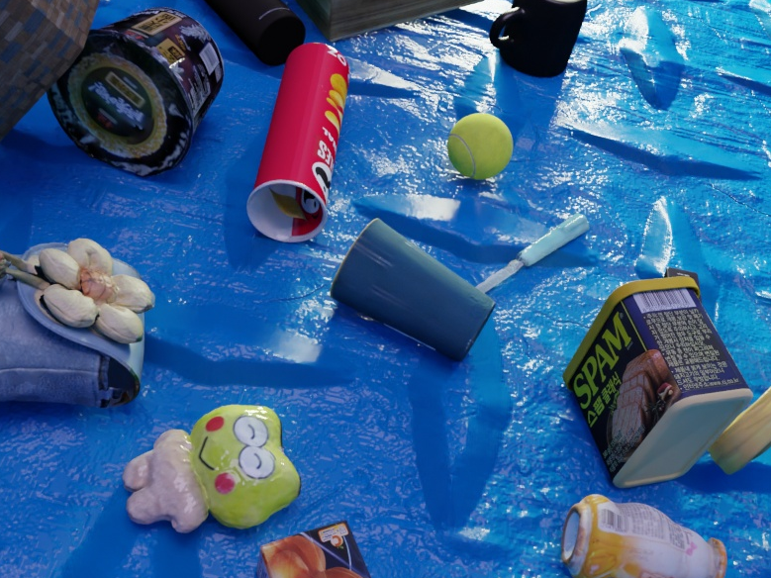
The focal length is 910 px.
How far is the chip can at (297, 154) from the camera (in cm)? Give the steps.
Edges: (331, 47), (277, 241)
Physical size parallel to the image plane: about 19.0 cm
Size in the image = sqrt((331 - 277)^2 + (241 - 47)^2) = 201 px
Distance = focal length * physical size / size in the image = 910 * 19.0 / 201 = 86.0 cm
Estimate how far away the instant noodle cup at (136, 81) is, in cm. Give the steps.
Edges: (192, 17), (92, 156)
Physical size parallel to the image plane: about 15.6 cm
Size in the image = sqrt((192 - 92)^2 + (156 - 17)^2) = 171 px
Distance = focal length * physical size / size in the image = 910 * 15.6 / 171 = 83.0 cm
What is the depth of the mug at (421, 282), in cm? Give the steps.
Edges: (348, 251), (481, 331)
Physical size parallel to the image plane: about 12.8 cm
Size in the image = sqrt((481 - 348)^2 + (331 - 251)^2) = 155 px
Distance = focal length * physical size / size in the image = 910 * 12.8 / 155 = 75.1 cm
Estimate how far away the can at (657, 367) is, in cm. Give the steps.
Edges: (611, 294), (695, 463)
Physical size parallel to the image plane: about 14.4 cm
Size in the image = sqrt((695 - 611)^2 + (463 - 294)^2) = 189 px
Distance = focal length * physical size / size in the image = 910 * 14.4 / 189 = 69.3 cm
